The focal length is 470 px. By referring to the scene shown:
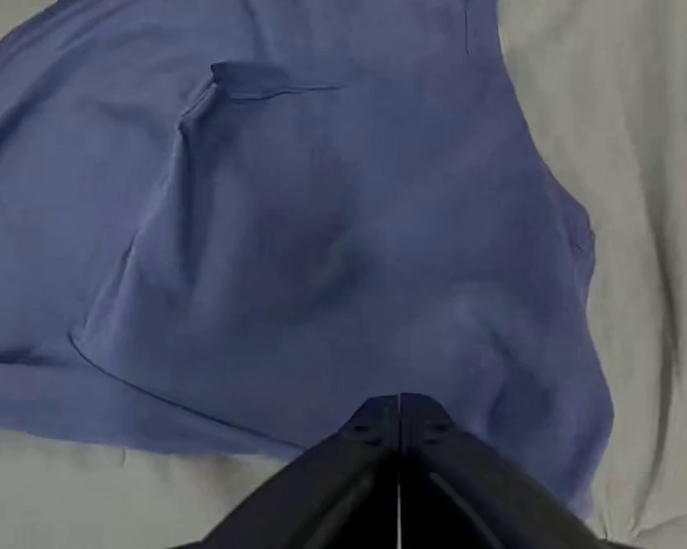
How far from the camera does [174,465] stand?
7.07 inches

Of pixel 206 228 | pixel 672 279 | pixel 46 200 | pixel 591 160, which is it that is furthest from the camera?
pixel 46 200

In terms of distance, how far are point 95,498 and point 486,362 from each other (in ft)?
0.592

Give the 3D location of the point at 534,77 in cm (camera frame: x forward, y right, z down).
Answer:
(20.4, 9.4, -9.7)

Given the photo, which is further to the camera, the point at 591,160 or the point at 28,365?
the point at 28,365

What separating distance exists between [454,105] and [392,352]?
120mm

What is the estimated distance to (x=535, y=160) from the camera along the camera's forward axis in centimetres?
18.5

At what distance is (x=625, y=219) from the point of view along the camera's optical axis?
166 millimetres

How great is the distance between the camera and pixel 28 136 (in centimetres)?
31.5

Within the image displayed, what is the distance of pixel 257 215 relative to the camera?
210 millimetres

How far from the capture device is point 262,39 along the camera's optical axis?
26.6cm

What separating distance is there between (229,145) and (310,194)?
6.1cm

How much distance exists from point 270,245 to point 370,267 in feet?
0.152

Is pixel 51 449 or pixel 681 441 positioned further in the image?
pixel 51 449

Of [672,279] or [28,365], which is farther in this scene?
[28,365]

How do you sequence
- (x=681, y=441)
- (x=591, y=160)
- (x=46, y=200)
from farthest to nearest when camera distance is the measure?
(x=46, y=200) > (x=591, y=160) > (x=681, y=441)

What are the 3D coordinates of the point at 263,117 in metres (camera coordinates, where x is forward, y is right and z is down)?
(0.236, -0.043, -0.082)

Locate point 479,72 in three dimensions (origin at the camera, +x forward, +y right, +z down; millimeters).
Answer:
(214, 68, -101)

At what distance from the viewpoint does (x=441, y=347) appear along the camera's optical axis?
0.167 meters

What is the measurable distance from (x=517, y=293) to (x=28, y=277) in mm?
272

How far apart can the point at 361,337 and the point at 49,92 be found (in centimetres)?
34.2

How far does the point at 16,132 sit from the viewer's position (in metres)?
0.323

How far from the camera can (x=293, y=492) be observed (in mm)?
77
